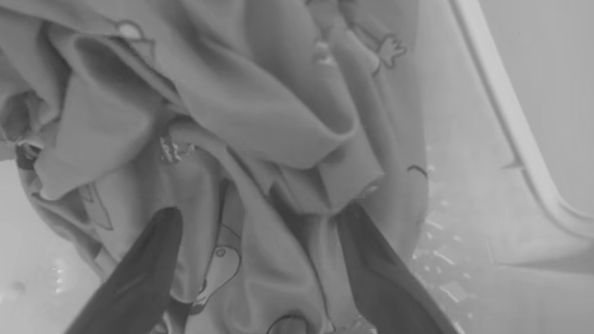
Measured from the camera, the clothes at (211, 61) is 71mm away.
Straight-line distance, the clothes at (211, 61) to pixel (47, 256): 134mm.
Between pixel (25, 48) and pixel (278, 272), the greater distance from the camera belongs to pixel (278, 272).
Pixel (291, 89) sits 75mm from the camera.
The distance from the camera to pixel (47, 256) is 148mm.
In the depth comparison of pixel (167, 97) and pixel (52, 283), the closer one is pixel (167, 97).
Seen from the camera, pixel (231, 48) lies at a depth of 71mm.
